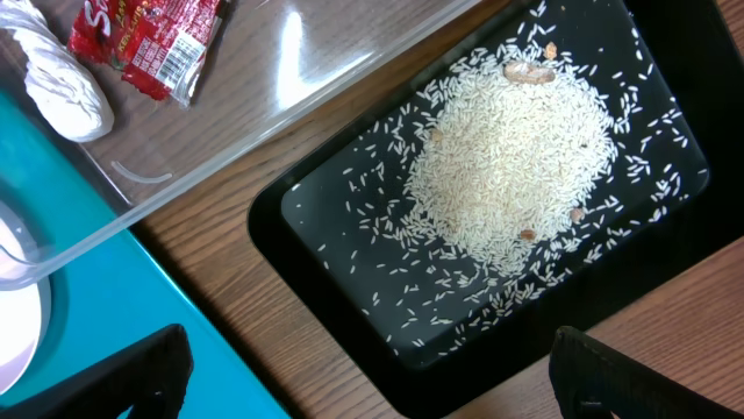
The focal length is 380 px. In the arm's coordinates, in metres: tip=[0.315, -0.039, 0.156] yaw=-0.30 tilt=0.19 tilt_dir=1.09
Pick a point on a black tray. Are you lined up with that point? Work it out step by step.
Black tray: pixel (427, 383)
Going straight down, the gripper lands at: (361, 203)
Error right in the picture ≈ 0.048 m
Error up in the picture ≈ -0.131 m
Picture right, in the arm's axes = (cos(yaw), sin(yaw)) = (cos(-0.30), sin(-0.30)) = (0.955, -0.296)
Picture up, in the arm's axes = (-sin(yaw), cos(yaw)) = (0.296, 0.955)
Move = error right × picture right + error up × picture up = 0.048 × (0.955, -0.296) + (-0.131) × (0.296, 0.955) = (0.007, -0.139) m
New position = tip + move = (0.315, -0.039) + (0.007, -0.139) = (0.322, -0.178) m
Length of the move = √(0.007² + (-0.139)²) = 0.139 m
Lined up (within 0.02 m)? 0.139 ≥ 0.02, so no
